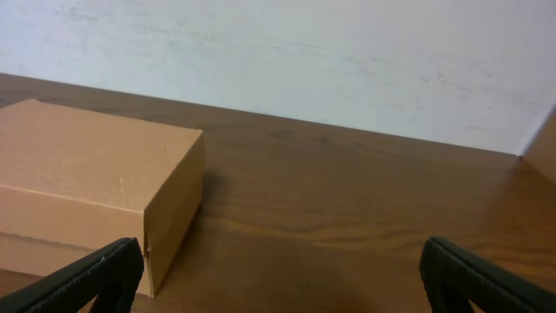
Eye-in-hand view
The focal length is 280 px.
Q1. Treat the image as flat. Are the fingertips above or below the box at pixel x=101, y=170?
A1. below

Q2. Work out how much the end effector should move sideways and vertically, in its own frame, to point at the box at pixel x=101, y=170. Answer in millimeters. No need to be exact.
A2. left: 136, down: 30

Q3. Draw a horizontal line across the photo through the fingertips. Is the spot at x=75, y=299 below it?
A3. yes

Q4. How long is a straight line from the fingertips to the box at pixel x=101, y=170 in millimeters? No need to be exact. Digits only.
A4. 183

